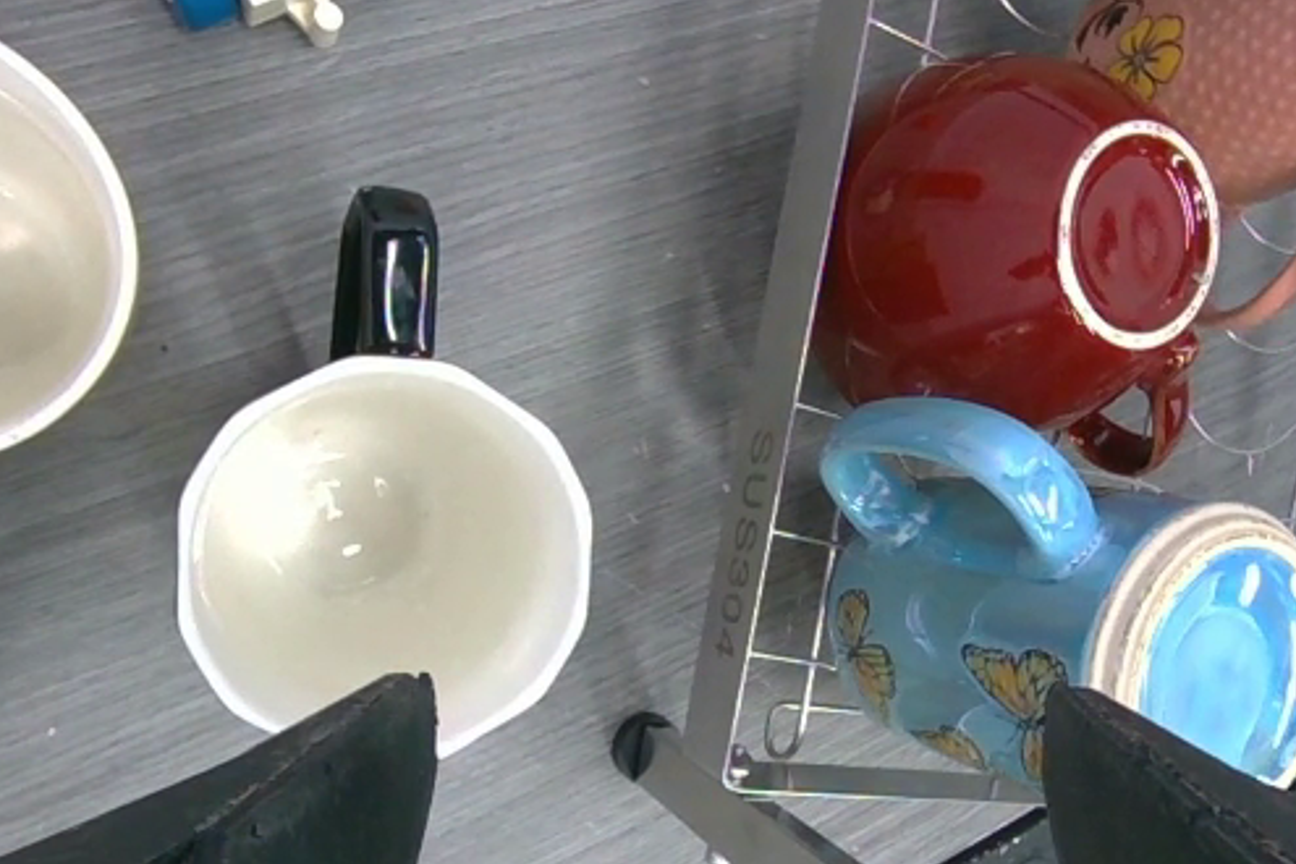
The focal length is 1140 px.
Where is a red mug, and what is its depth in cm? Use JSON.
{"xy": [1019, 268], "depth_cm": 27.8}
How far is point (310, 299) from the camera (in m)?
0.318
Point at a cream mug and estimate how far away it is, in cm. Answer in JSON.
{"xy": [388, 511], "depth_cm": 30.2}
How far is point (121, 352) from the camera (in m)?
0.299
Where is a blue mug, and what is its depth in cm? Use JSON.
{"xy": [1019, 587], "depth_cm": 27.7}
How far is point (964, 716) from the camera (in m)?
0.298
